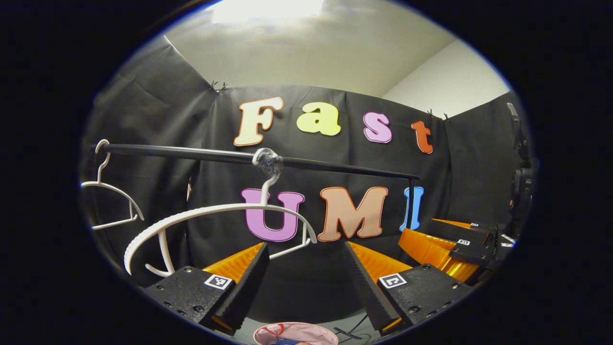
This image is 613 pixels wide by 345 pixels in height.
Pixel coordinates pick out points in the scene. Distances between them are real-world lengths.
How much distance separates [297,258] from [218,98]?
122.4 centimetres

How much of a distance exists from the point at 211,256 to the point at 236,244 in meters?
0.202

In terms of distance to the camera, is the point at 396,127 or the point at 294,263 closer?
the point at 294,263

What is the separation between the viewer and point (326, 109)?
79.1cm

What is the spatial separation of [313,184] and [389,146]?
1.687 ft

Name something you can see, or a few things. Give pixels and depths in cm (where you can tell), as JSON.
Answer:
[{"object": "white plastic hanger", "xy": [214, 210]}, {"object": "thin black metal rail", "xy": [201, 155], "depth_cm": 17.4}]

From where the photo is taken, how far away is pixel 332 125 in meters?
0.770

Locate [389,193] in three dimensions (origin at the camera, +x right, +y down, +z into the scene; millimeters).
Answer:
(434, 110, 717)

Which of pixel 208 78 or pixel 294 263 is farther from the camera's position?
pixel 208 78

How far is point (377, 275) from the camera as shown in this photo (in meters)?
0.080

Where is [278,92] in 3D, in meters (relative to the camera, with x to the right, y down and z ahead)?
(-0.174, -0.593, 0.828)

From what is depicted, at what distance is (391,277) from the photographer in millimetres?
64

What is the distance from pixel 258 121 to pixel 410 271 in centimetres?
87.7

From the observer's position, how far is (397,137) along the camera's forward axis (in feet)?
2.632

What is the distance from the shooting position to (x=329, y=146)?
2.468 feet

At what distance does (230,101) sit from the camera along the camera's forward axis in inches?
32.16

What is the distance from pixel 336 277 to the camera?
604mm
